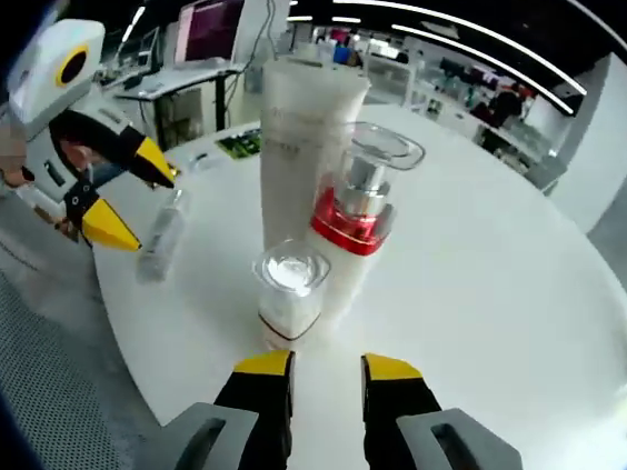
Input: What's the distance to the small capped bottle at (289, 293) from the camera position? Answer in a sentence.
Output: The small capped bottle at (289, 293) is at a depth of 0.100 m.
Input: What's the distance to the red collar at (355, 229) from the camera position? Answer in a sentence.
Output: The red collar at (355, 229) is at a depth of 0.107 m.
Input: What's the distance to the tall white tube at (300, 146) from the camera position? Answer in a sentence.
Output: The tall white tube at (300, 146) is at a depth of 0.119 m.
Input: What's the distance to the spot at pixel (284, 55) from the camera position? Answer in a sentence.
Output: The spot at pixel (284, 55) is at a depth of 2.830 m.
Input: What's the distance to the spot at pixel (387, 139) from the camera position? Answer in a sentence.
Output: The spot at pixel (387, 139) is at a depth of 0.098 m.
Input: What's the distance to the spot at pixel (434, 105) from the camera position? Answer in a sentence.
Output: The spot at pixel (434, 105) is at a depth of 1.934 m.
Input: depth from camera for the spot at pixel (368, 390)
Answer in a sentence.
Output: Looking through the camera, the spot at pixel (368, 390) is about 0.073 m away.
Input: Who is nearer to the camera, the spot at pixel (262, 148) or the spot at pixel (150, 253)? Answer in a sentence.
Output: Comparing the spot at pixel (262, 148) and the spot at pixel (150, 253), the smaller distance from the camera belongs to the spot at pixel (262, 148).
